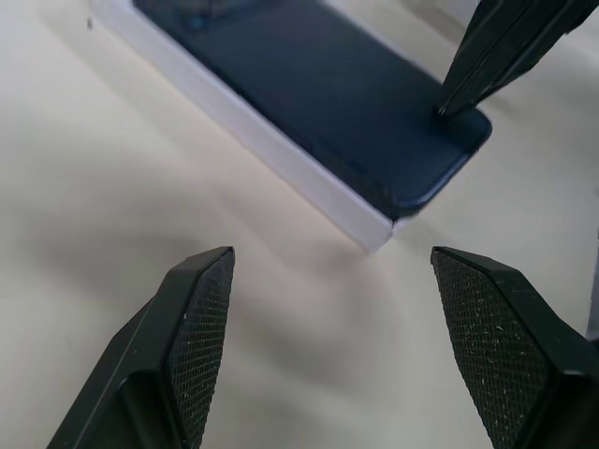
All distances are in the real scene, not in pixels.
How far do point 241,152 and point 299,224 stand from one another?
0.040 metres

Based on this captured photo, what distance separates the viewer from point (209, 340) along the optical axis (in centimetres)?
7.8

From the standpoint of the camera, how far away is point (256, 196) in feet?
0.487

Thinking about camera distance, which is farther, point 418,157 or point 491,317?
point 418,157

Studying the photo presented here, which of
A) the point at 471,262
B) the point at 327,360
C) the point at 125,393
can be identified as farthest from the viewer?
the point at 327,360

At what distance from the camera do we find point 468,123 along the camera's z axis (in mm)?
138

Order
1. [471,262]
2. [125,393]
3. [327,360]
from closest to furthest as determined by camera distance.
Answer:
[125,393] → [471,262] → [327,360]

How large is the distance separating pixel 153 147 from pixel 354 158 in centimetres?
8.1

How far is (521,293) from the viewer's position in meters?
0.070

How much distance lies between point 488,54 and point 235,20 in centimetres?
9.8

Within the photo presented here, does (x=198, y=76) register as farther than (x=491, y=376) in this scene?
Yes

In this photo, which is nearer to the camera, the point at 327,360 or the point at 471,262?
the point at 471,262

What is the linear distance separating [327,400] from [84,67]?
164 millimetres

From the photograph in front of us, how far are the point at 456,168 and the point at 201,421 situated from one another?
10.8cm

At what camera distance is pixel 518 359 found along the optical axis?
0.063 metres

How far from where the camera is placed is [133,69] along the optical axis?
16.3 centimetres

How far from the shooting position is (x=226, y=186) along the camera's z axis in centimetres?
14.7

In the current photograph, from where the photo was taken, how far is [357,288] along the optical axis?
13.8 cm

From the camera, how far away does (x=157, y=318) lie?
65 mm

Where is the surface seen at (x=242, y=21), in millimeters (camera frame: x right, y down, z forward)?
(-23, -85, 151)

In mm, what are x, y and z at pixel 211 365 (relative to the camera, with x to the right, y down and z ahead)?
(-19, 30, 79)

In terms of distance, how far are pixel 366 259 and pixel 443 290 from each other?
0.048 meters

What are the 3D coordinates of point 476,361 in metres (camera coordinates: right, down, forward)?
(0.037, 0.029, 0.077)
